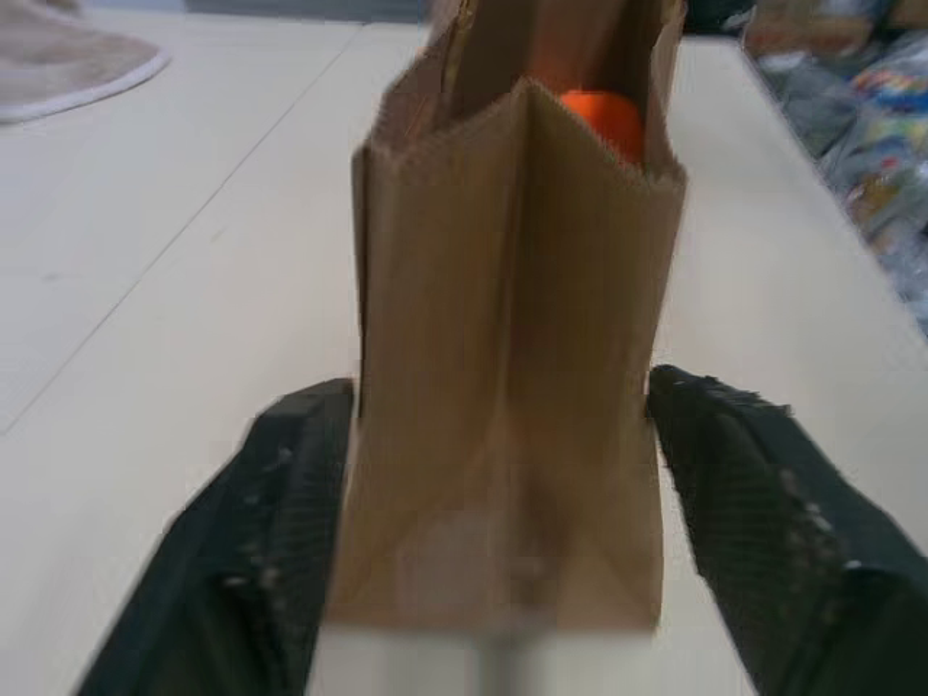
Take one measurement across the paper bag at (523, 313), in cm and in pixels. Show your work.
Real size ≈ 5.1 cm
Opposite edges: (360, 304), (656, 321)
Apparent size = sqrt((656 - 360)^2 + (321 - 304)^2) = 296 px
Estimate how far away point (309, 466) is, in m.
0.07
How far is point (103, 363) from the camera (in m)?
0.25
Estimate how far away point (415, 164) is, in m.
0.08
